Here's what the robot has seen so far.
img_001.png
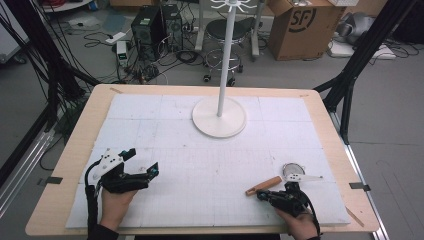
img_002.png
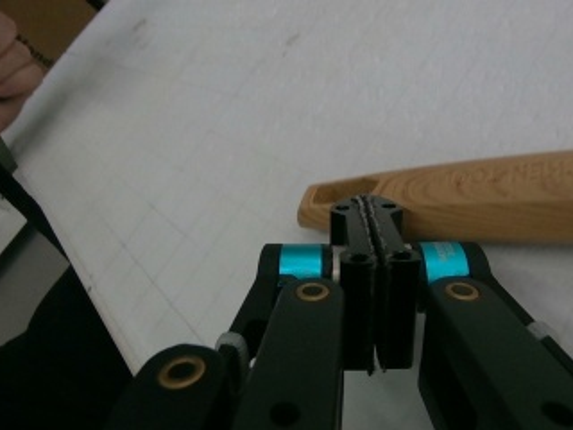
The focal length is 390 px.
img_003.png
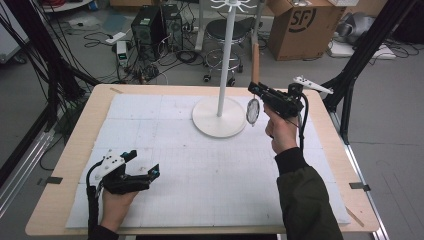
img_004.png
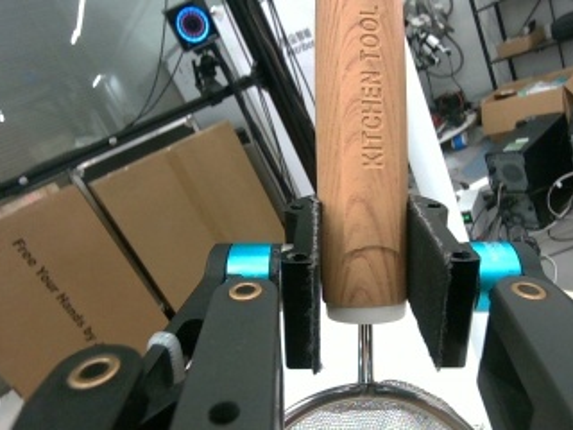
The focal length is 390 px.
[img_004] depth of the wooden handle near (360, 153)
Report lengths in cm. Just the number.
9.5
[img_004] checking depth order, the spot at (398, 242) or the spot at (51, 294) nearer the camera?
spot at (398, 242)
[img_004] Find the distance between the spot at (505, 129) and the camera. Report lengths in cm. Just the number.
223.0
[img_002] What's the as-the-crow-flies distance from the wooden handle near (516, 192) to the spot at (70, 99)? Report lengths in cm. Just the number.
41.0
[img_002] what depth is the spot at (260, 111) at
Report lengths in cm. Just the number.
19.0
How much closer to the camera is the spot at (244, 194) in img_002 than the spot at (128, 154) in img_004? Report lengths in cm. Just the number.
185.7
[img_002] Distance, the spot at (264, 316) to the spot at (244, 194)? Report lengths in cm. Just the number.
9.7
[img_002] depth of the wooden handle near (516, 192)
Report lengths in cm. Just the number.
7.9
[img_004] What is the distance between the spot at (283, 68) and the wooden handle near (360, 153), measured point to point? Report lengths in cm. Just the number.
138.3
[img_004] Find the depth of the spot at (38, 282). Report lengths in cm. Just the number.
173.9
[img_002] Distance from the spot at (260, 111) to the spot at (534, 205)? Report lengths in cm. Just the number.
13.6
